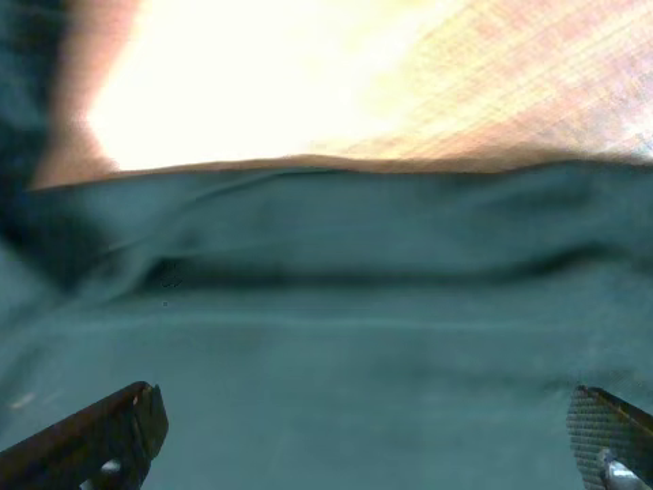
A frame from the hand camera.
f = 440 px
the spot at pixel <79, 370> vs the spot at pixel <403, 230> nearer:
the spot at pixel <403, 230>
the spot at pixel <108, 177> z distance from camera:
8 inches
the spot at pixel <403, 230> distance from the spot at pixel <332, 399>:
3 inches
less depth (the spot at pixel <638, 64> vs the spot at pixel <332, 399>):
the spot at pixel <638, 64>
